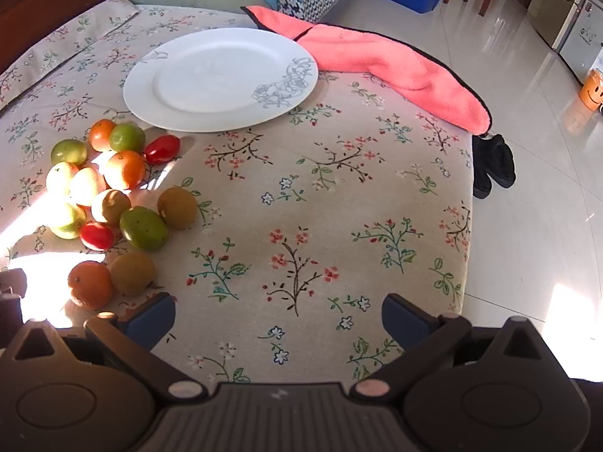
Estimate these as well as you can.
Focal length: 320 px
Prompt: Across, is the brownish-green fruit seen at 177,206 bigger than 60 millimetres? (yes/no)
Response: No.

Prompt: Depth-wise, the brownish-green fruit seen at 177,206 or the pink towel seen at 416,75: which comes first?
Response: The brownish-green fruit.

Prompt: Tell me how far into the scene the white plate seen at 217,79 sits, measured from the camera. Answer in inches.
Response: 12.1 inches.

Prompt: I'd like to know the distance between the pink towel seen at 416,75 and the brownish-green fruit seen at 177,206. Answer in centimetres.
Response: 29.1 centimetres.

